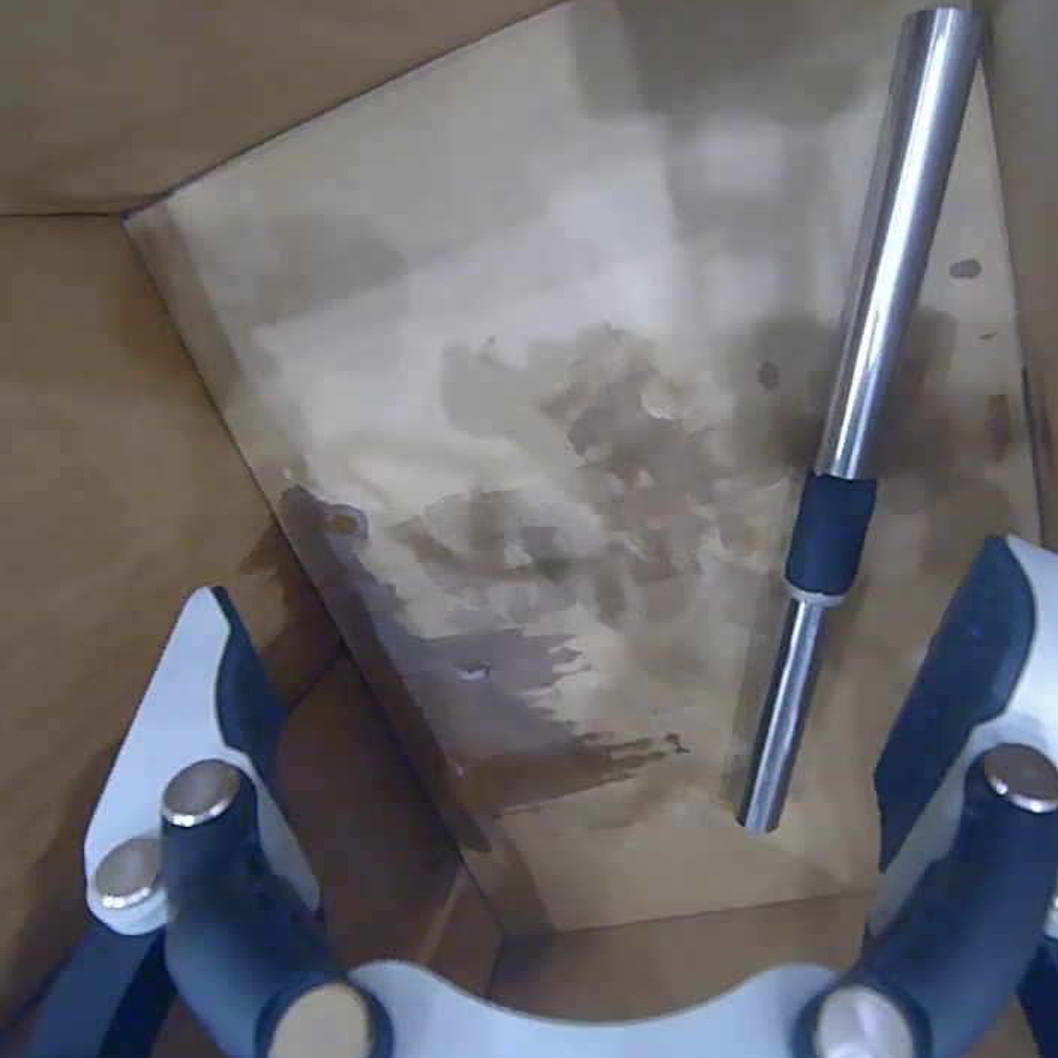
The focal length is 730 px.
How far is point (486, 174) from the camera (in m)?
0.18
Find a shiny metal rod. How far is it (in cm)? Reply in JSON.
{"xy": [889, 294], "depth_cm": 16.5}
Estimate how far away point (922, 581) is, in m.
0.22
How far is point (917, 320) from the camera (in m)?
0.19
